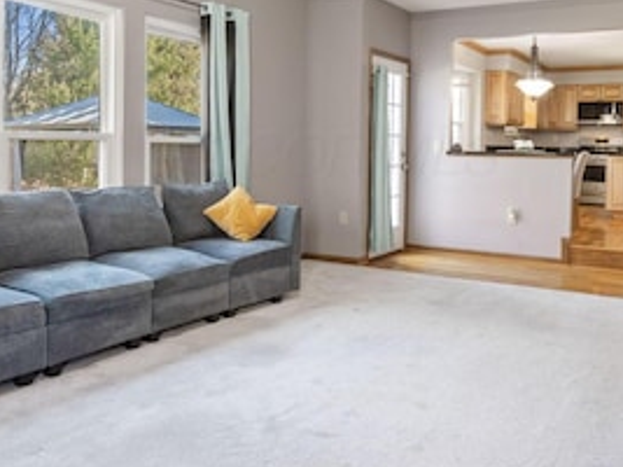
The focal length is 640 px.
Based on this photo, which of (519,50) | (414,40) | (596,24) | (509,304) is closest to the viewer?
(509,304)

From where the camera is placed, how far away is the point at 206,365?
3466 millimetres

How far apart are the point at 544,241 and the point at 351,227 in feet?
6.46

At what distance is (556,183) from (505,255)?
92 centimetres

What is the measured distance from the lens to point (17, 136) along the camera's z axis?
162 inches

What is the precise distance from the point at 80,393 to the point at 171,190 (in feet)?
6.31

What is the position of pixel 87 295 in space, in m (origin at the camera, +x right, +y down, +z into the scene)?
(-1.12, 0.29, 3.36)

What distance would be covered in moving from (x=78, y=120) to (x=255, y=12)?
203 centimetres

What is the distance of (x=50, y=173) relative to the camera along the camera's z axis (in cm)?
437

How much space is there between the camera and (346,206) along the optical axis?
20.6 ft

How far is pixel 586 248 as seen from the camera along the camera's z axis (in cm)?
621

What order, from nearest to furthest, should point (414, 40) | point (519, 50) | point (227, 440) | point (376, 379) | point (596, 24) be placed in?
point (227, 440) → point (376, 379) → point (596, 24) → point (414, 40) → point (519, 50)

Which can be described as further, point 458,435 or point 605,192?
point 605,192

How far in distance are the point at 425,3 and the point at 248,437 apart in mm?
5116

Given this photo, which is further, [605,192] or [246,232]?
[605,192]

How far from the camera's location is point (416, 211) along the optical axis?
710cm

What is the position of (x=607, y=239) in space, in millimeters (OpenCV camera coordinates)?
(3197, 40, 6726)

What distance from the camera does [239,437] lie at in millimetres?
2665

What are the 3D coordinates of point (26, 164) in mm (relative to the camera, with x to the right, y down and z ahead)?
(-1819, -469, 4215)

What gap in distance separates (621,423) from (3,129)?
374cm

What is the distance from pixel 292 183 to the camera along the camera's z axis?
250 inches

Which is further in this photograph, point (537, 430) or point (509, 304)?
point (509, 304)

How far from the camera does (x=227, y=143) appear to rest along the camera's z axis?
17.4ft
